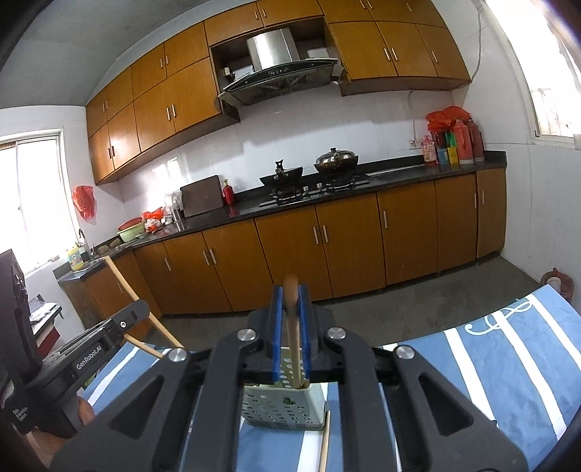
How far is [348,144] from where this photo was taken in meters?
1.672

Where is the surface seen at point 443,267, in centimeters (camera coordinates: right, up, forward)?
(111.3, -23.2, 133.8)

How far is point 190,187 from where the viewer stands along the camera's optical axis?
1858 mm

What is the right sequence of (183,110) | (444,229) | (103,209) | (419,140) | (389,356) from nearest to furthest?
(389,356) → (444,229) → (183,110) → (419,140) → (103,209)

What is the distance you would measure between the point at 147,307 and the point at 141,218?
2249 mm

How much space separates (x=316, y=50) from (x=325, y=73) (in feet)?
1.522

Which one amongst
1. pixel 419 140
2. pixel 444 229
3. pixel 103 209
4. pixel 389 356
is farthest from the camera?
pixel 103 209

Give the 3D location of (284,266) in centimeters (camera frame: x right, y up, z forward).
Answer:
(-3.8, -20.0, 144.0)

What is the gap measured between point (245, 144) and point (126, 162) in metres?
1.107

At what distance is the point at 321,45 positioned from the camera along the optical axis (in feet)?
4.597

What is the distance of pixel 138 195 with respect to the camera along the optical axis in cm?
199.8

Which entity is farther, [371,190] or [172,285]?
[172,285]

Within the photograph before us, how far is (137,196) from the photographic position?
200.4cm

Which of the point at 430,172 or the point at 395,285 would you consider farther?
the point at 395,285

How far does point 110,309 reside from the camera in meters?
1.171

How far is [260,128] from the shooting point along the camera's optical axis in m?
1.703

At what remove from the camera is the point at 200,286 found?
156.0 cm

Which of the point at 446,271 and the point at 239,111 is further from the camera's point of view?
the point at 239,111

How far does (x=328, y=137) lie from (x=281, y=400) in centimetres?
179.9

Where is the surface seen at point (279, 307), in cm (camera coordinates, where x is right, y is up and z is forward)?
(-0.5, -3.3, 10.1)

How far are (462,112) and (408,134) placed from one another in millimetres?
580

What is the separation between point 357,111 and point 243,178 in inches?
44.34

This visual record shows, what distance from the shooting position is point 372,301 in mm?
1414
